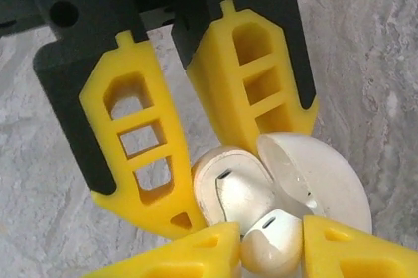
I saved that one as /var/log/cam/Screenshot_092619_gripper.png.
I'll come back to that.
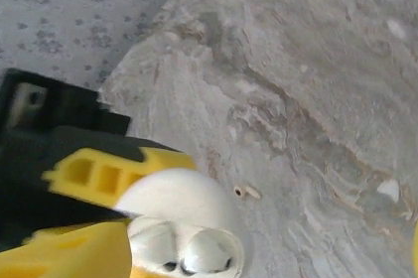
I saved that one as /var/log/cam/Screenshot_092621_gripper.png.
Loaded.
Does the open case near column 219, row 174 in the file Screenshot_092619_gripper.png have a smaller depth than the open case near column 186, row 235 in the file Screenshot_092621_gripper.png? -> Yes.
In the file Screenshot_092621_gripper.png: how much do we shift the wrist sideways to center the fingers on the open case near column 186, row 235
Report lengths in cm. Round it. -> Left: 3 cm.
